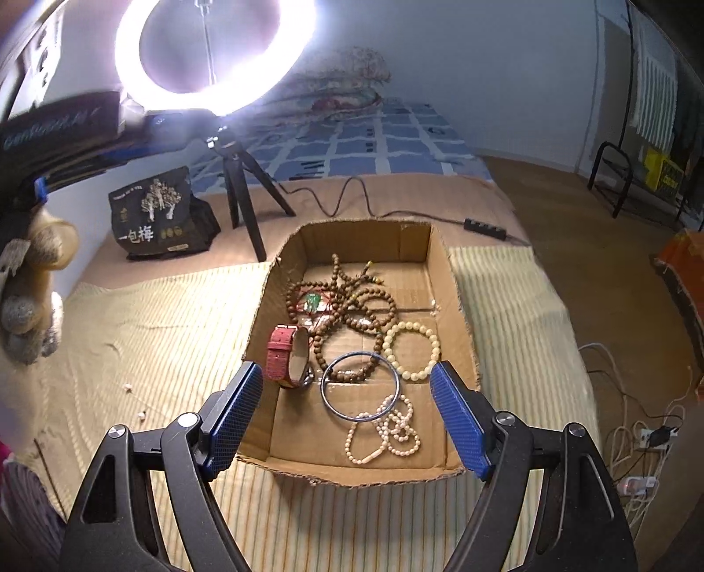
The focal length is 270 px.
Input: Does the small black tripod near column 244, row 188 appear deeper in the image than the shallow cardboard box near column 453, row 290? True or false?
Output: true
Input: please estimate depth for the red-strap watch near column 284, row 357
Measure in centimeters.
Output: 20.8 centimeters
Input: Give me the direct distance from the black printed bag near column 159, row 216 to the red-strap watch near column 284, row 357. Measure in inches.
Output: 14.7 inches
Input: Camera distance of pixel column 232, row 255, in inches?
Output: 15.8 inches
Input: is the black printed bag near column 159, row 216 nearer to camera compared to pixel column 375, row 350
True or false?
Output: false
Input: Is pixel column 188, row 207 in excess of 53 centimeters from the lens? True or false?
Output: false
